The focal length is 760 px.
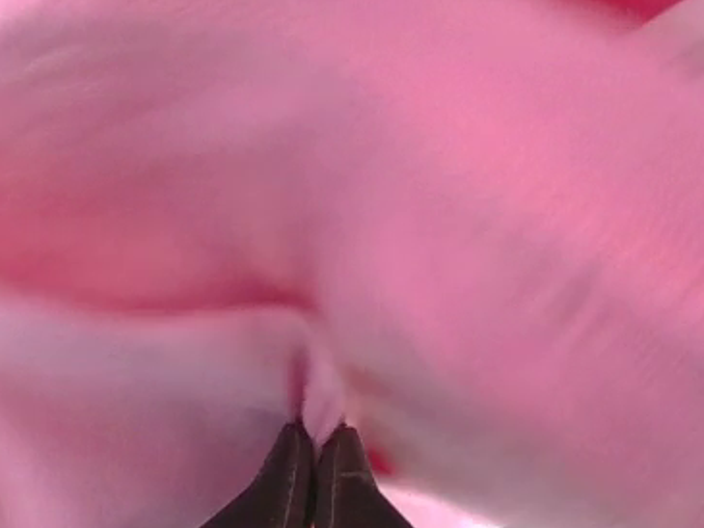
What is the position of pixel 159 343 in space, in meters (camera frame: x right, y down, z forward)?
(-0.031, 0.013, 0.119)

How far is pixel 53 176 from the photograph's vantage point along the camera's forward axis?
10.6 cm

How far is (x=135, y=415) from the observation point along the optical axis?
127 mm

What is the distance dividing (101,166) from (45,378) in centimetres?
3.7

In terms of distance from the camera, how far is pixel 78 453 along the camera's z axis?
12.7 centimetres

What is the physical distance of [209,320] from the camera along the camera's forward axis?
0.12 meters

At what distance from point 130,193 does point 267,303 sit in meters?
0.03

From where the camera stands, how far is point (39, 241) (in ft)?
0.36

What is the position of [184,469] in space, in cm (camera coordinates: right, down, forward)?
(-3.0, 3.7, 13.4)

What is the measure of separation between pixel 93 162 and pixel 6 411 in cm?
4.5

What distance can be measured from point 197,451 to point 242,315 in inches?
1.20

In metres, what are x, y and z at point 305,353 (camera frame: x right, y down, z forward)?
(-0.008, 0.015, 0.123)

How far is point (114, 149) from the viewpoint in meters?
0.11

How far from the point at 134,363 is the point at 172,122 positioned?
0.130 feet

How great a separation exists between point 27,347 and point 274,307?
0.04 m

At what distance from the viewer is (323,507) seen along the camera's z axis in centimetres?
9.8

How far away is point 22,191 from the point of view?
0.11 meters

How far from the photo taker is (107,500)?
0.13 meters
